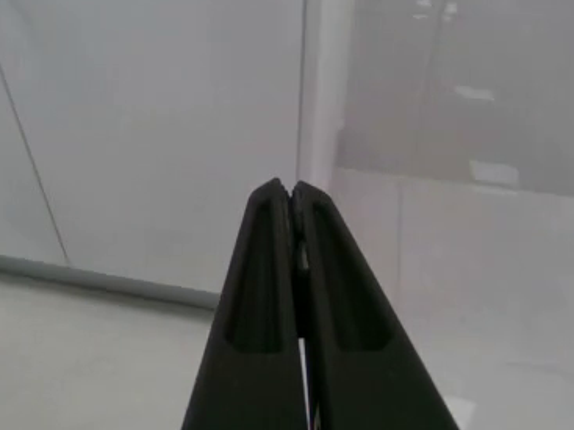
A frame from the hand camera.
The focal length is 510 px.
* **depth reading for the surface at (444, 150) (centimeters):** 126.3
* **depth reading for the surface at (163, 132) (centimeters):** 64.0
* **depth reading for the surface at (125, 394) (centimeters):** 80.0
